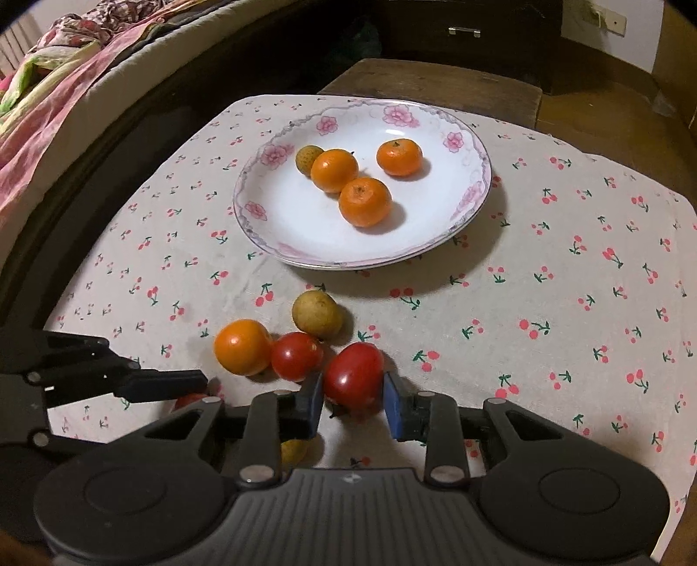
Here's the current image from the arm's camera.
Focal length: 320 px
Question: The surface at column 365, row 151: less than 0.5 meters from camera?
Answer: Yes

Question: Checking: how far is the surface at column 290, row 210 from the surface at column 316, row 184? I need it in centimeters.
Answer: 2.8 centimeters

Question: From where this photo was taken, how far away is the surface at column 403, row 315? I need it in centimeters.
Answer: 19.3 centimeters

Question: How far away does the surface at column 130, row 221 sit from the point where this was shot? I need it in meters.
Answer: 0.297 meters

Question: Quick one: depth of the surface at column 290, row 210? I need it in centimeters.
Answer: 24.1 centimeters

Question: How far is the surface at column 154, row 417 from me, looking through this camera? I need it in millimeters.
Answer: 193 millimeters

